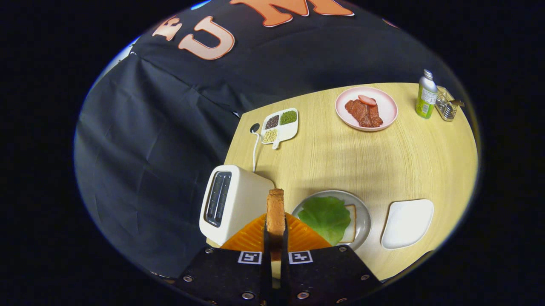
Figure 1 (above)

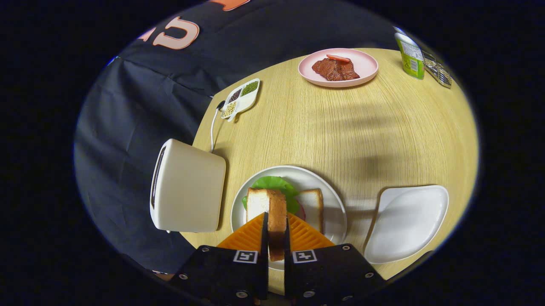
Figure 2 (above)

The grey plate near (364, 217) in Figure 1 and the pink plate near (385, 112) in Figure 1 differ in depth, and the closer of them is the grey plate.
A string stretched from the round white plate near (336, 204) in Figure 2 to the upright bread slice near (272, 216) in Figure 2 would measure 9.6cm.
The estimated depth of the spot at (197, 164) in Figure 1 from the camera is 83.7cm.
